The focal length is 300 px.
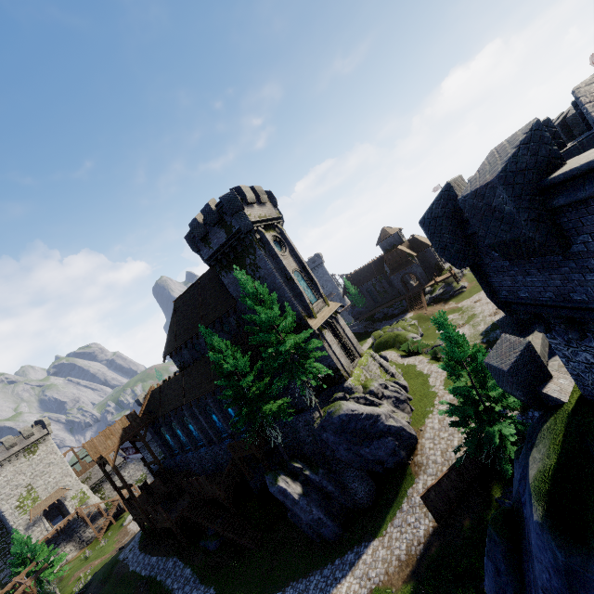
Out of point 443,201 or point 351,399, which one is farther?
point 351,399

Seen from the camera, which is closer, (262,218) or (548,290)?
(548,290)

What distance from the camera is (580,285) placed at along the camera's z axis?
5641 millimetres

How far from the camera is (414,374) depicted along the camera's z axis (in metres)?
32.3

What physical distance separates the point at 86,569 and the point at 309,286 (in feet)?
170

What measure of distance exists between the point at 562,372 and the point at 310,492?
20434mm

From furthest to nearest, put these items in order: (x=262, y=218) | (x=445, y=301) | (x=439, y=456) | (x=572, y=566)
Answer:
(x=445, y=301), (x=262, y=218), (x=439, y=456), (x=572, y=566)

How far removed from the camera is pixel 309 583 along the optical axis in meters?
20.9

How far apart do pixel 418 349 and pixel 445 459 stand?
710 inches

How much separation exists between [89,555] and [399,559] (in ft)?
174

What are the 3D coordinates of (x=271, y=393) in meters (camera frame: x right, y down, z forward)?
(-2.00, 7.52, 23.25)

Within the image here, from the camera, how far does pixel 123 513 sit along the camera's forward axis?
5562 cm

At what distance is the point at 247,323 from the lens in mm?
30469

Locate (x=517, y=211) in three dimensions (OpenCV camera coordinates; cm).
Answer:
(395, -154, 532)

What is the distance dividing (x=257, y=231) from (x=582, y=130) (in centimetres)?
2332

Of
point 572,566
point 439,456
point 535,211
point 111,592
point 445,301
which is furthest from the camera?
point 445,301

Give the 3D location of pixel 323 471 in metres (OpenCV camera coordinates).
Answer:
(2.19, 14.50, 24.61)

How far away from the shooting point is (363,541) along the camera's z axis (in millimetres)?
21219

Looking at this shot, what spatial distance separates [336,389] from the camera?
2750 centimetres

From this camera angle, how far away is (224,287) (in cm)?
3172

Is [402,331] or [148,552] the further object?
[402,331]

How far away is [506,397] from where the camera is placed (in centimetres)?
1683

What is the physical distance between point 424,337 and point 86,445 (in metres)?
46.2
